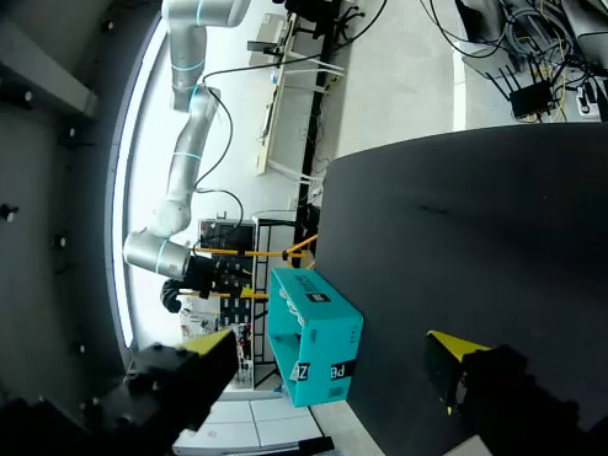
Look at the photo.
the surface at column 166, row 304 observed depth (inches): 94
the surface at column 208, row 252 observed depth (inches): 106
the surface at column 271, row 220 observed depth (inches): 127
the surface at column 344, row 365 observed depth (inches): 23
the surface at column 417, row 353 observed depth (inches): 16
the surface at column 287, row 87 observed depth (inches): 126
